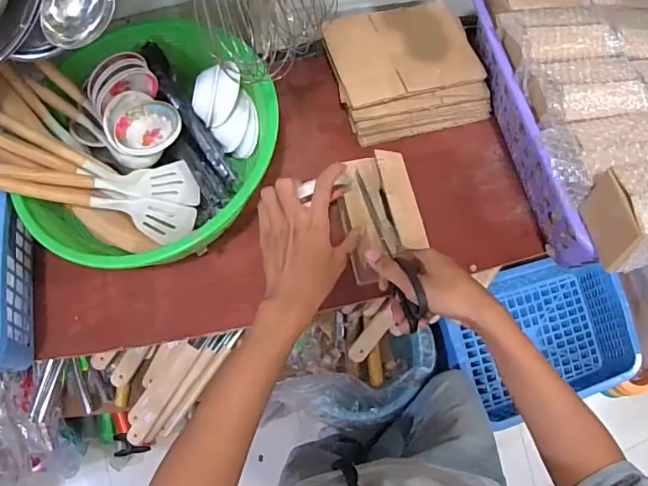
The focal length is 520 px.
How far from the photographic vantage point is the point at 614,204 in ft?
1.472

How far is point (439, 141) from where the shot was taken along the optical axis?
2.424 feet

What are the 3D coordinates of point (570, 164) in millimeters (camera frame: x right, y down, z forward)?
(263, -80, 504)

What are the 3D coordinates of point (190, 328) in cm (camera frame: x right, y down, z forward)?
(-16.9, 11.0, 63.6)

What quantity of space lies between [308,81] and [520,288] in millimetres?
678

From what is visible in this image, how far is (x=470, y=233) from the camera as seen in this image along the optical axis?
66.8cm

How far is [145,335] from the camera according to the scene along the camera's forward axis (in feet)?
2.052

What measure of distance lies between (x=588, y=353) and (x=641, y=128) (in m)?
0.747

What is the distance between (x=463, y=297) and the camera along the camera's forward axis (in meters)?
0.479

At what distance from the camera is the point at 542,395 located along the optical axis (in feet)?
1.398

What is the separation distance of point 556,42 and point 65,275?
2.312 ft

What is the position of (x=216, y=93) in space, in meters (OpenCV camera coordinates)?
(-0.132, -0.180, 0.603)

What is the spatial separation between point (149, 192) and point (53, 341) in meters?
0.244

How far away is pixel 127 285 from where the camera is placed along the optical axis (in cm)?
65.3

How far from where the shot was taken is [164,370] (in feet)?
3.178

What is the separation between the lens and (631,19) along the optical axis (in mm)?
555
